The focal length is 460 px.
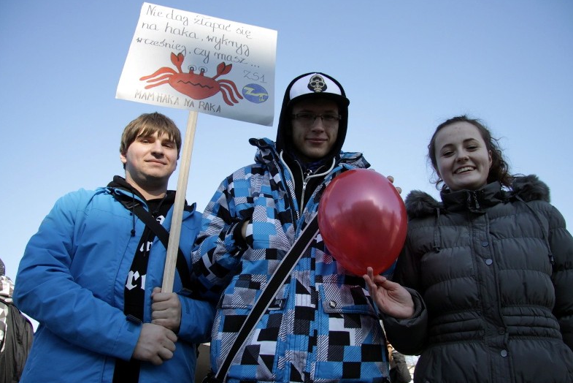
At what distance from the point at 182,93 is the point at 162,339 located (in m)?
1.55

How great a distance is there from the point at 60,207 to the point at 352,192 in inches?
65.9

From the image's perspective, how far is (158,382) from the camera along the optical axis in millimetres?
2329

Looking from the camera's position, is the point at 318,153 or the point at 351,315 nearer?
the point at 351,315

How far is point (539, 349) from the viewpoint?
6.65 feet

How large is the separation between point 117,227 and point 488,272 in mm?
1989

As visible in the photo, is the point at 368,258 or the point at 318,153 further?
the point at 318,153

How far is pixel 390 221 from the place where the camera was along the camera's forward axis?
7.00 ft

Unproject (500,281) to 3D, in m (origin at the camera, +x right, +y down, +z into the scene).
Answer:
(1.01, 0.42, 2.18)

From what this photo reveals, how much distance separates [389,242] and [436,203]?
0.61m

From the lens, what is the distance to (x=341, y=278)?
2328mm

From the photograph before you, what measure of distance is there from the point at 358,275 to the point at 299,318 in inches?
14.6

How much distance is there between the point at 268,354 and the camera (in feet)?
6.98

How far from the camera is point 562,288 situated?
88.6 inches

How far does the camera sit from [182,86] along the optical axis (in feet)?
9.99

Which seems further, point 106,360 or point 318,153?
point 318,153

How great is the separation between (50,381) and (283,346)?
1126mm

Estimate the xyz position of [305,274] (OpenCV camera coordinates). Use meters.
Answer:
(0.10, 0.42, 2.33)

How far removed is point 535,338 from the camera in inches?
81.6

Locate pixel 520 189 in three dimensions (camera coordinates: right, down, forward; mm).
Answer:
(1255, -10, 2474)

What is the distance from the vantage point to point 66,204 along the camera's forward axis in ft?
8.80
